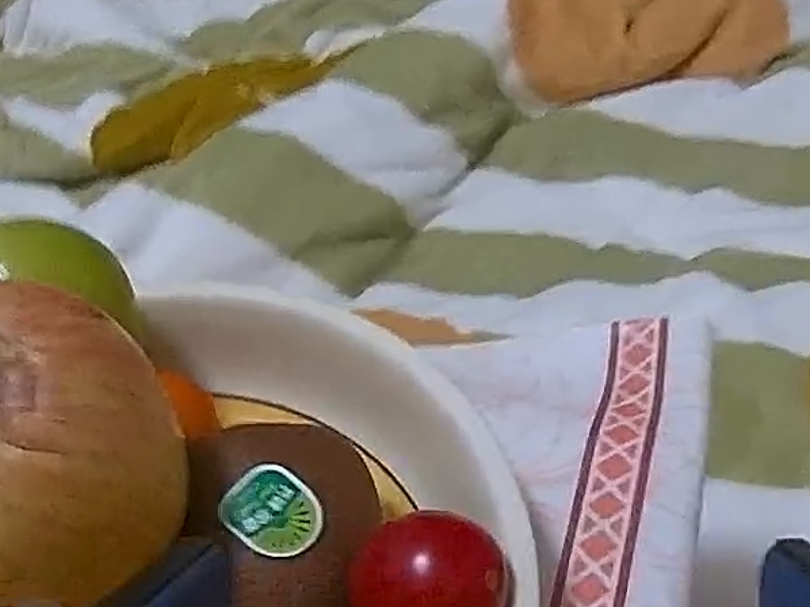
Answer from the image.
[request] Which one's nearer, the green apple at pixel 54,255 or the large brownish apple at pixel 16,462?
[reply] the large brownish apple
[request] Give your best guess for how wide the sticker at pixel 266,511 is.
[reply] 21 millimetres
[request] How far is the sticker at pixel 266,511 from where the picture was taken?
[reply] 205 millimetres
